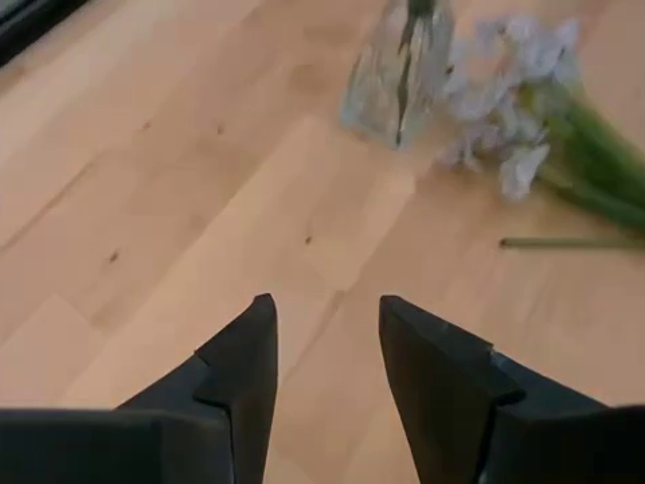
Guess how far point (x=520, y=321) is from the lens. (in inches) 9.9 inches
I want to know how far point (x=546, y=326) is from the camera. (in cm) 25.1 centimetres
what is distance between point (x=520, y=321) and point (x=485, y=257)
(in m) 0.041 metres
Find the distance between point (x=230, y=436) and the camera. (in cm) 6.0 centimetres
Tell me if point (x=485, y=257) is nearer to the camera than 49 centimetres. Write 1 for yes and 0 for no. 1
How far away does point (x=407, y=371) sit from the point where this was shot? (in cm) 8.6 centimetres
